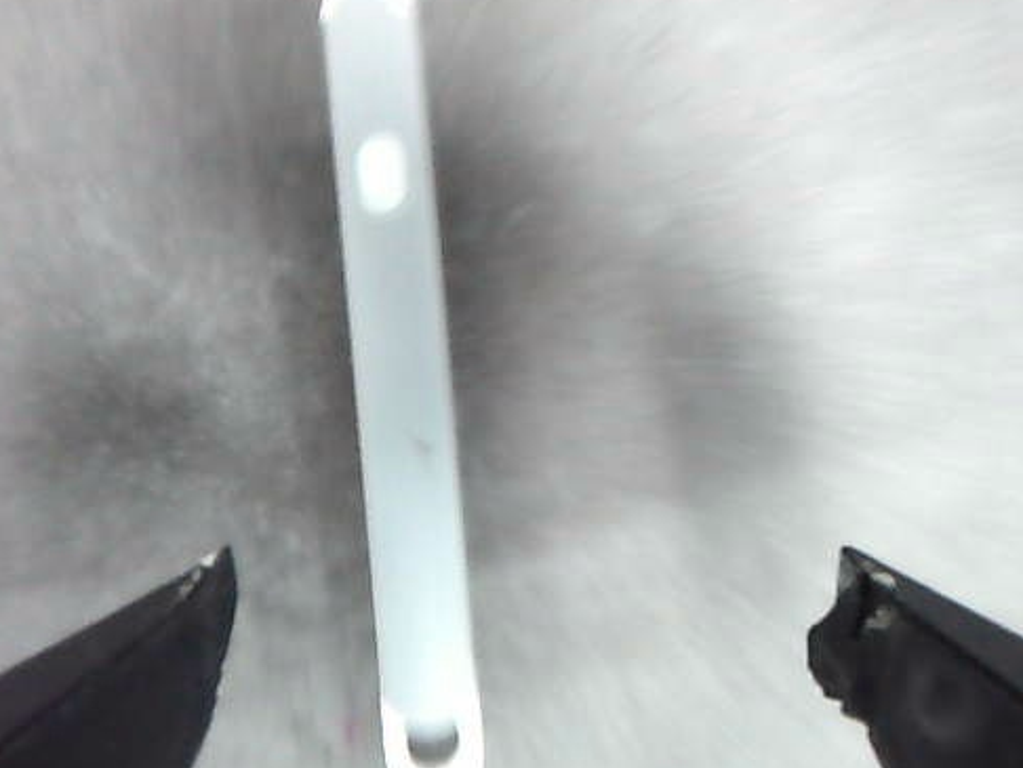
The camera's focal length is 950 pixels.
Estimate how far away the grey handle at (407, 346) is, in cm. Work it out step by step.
Actual size ~ 2.0 cm
Opposite edges: (350, 351), (446, 343)
Apparent size = sqrt((446 - 350)**2 + (351 - 343)**2) = 96 px
Distance = focal length * actual size / apparent size = 950 * 2.0 / 96 = 19.8 cm
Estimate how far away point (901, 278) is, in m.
0.233
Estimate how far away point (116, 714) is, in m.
0.099
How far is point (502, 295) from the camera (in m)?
0.214
